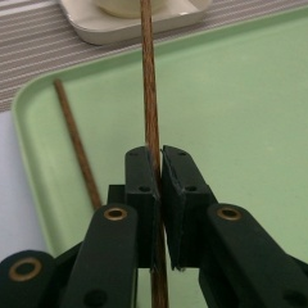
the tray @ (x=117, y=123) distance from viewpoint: 20.3 centimeters
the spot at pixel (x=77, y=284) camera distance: 4.9 centimeters
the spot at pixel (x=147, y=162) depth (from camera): 9.3 centimeters
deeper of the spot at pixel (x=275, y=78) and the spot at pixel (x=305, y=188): the spot at pixel (x=275, y=78)
